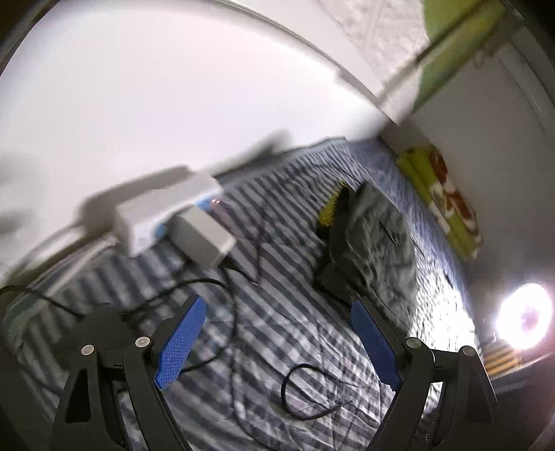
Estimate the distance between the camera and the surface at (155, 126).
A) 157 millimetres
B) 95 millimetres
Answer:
A) 157 millimetres
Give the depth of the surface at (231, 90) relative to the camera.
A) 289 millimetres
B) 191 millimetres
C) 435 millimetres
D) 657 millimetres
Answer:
B) 191 millimetres
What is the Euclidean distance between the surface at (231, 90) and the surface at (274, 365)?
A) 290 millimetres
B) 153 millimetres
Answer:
A) 290 millimetres
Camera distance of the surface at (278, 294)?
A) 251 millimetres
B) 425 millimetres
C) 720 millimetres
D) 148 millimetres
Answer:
A) 251 millimetres
